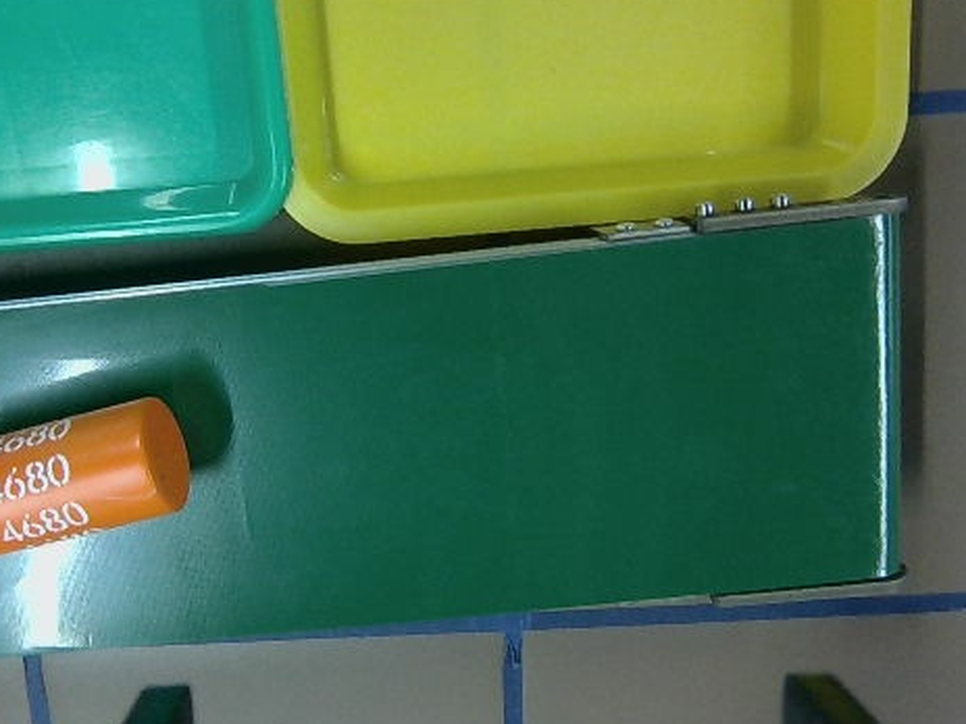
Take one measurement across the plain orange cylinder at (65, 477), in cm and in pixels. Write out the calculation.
True size ≈ 4.5 cm
Endpoints: (52, 423), (81, 536)
Apparent size = √((81 - 52)² + (536 - 423)²) = 117 px
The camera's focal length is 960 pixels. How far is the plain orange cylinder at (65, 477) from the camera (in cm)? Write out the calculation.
Distance = focal length · true size / apparent size = 960 · 4.5 / 117 = 36.9 cm
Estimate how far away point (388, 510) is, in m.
0.397
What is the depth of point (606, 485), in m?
0.393
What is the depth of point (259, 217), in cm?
40.7
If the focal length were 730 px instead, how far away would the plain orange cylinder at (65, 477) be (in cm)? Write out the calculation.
Distance = focal length · true size / apparent size = 730 · 4.5 / 117 = 28.1 cm
